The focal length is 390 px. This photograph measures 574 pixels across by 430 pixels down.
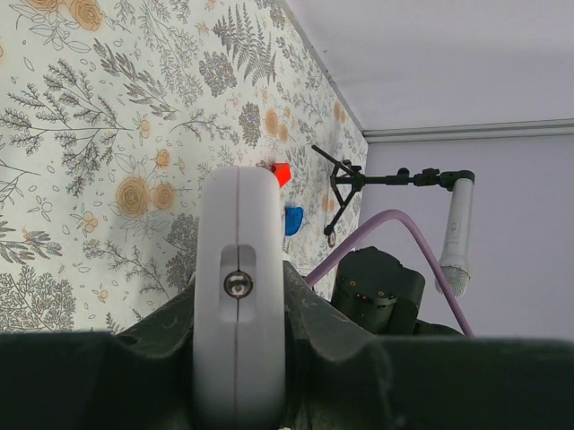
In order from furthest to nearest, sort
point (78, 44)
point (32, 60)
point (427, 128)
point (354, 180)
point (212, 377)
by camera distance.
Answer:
point (427, 128), point (354, 180), point (78, 44), point (32, 60), point (212, 377)

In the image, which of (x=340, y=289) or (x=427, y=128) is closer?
(x=340, y=289)

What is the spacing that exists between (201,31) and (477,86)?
1.996 feet

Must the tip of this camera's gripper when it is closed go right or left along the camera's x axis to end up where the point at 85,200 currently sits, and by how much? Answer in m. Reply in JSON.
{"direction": "left", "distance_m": 0.156}

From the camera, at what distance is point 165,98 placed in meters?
0.390

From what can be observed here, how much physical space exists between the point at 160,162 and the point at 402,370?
385 mm

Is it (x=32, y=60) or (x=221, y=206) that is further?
(x=32, y=60)

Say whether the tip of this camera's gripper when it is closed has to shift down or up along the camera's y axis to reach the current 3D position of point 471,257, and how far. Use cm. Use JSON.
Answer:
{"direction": "down", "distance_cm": 7.8}

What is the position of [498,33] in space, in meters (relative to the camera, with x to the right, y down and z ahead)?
(0.342, -0.296, 0.653)

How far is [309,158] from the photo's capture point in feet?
2.366

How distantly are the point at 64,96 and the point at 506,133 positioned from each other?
0.948 metres

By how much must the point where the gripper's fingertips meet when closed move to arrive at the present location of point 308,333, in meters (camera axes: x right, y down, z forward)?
(0.018, 0.004, -0.071)

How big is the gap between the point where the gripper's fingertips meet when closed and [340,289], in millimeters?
173

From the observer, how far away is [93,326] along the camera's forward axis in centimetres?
32.5

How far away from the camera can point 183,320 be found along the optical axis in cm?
8.4

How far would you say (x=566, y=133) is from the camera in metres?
0.896

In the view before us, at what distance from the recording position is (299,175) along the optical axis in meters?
0.688

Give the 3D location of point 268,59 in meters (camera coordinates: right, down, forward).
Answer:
(-0.028, -0.231, 0.574)

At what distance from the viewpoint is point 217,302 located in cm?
7.4

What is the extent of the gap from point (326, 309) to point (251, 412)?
3.2 cm

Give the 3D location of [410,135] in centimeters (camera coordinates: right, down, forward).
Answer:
(31.8, -20.6, 103.1)

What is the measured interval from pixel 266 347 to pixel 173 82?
1.255 feet

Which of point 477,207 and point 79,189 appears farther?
point 477,207

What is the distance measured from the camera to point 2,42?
249 mm

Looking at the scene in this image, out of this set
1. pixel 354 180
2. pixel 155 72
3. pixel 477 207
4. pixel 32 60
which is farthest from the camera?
pixel 477 207

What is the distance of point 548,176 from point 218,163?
784 mm

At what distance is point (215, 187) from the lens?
0.083 metres
